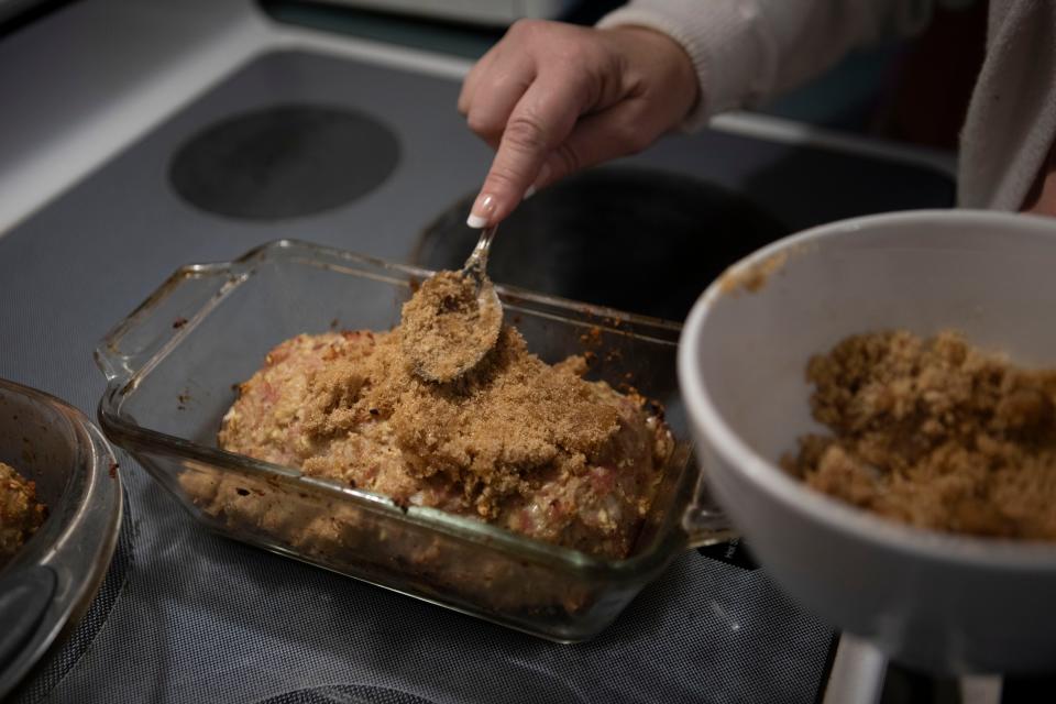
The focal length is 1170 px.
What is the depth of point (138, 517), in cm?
47.8
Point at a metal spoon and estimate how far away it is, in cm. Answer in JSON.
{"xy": [454, 320], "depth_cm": 45.8}
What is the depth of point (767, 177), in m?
0.67
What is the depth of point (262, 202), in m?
0.66
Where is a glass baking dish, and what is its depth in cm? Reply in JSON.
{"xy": [338, 517], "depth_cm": 42.1}
